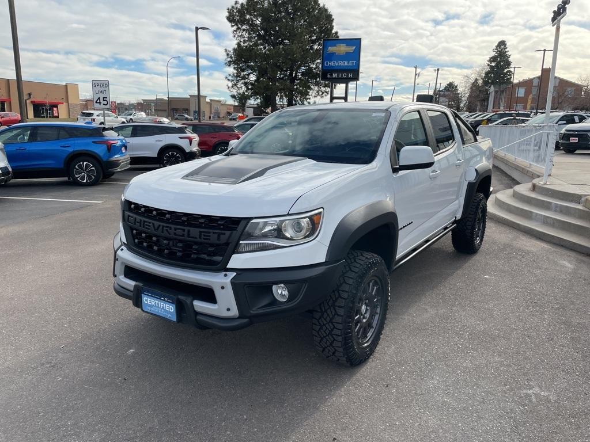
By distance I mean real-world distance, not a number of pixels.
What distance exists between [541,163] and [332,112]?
792 centimetres

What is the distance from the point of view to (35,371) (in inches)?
122

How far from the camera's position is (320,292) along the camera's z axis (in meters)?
2.67

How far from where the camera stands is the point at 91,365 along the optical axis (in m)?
3.19

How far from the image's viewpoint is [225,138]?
17.6 m

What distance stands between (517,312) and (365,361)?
1730mm

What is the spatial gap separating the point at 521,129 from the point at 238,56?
82.5ft

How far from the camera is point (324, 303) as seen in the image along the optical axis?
2889mm

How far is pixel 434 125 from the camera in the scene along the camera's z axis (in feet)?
15.0

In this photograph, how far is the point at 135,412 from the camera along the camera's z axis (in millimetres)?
2689

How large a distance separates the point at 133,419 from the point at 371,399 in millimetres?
1416

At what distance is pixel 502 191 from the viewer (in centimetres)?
912

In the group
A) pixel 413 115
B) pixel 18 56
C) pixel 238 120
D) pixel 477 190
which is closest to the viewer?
pixel 413 115

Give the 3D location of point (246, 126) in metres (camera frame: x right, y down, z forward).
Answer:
(-2.37, -4.67, 22.52)

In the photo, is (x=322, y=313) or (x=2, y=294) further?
(x=2, y=294)

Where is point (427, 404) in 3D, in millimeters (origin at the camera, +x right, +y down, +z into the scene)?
(800, 1110, 2764)

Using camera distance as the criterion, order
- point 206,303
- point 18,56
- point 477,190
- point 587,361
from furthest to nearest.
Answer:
point 18,56 → point 477,190 → point 587,361 → point 206,303

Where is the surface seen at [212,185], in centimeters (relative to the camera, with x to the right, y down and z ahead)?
(-53, -23, 290)

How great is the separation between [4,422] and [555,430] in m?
3.10

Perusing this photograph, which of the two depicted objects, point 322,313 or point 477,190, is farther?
point 477,190

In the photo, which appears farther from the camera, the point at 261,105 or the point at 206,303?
the point at 261,105

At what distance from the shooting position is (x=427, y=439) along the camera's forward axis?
247 cm

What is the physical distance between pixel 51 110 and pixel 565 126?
213 feet
